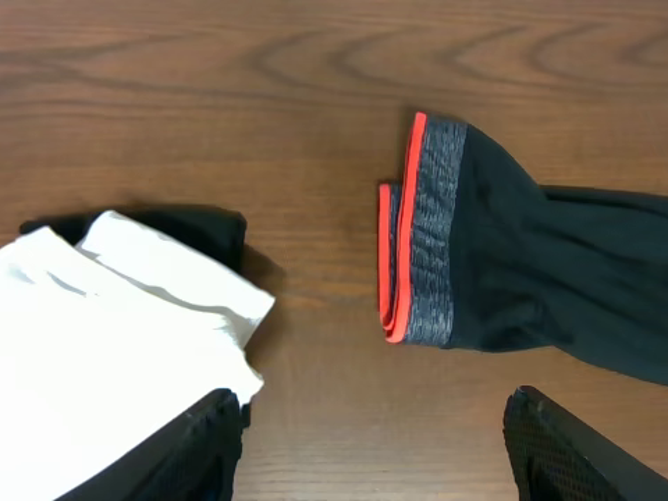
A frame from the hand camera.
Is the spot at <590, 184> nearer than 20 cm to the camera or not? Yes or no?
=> No.
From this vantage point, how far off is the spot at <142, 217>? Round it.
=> Measured from the camera, the spot at <142, 217> is 42 cm away.
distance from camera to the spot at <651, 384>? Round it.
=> Looking through the camera, the spot at <651, 384> is about 37 cm away.
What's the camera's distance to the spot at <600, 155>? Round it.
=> The camera is separated from the spot at <600, 155> by 42 cm.
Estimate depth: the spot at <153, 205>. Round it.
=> From where the picture was taken, the spot at <153, 205> is about 43 cm away.
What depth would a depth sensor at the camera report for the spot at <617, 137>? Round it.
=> The range from the camera to the spot at <617, 137> is 43 cm.
